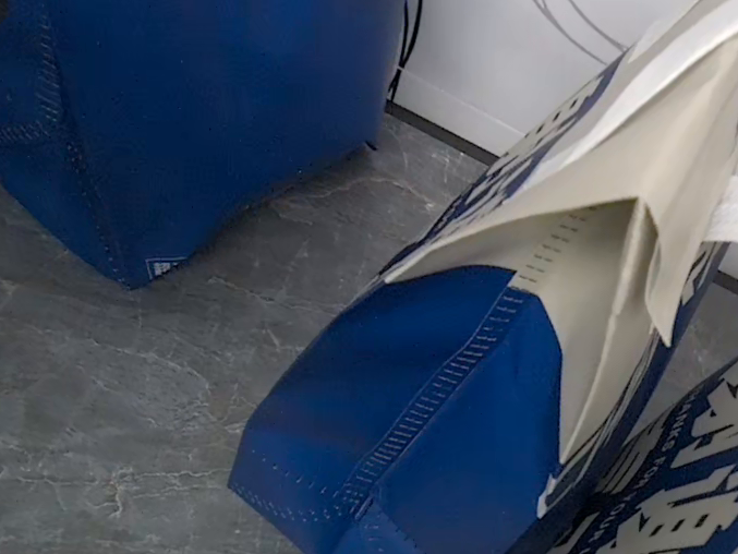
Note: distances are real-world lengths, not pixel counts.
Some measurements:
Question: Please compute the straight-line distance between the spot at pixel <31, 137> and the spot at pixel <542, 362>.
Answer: 23.2 centimeters.

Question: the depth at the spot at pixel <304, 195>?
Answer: 49.4 centimeters.

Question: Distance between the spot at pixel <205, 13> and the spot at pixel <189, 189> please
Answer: 7.8 centimeters.

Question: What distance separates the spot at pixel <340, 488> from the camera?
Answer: 30.1 centimeters.

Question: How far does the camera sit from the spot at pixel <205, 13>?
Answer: 34.8 centimeters.

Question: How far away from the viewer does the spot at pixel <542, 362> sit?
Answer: 21.4 centimeters.

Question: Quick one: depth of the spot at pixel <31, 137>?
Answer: 35.0 centimeters.

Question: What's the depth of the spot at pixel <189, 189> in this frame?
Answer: 39.3 centimeters.

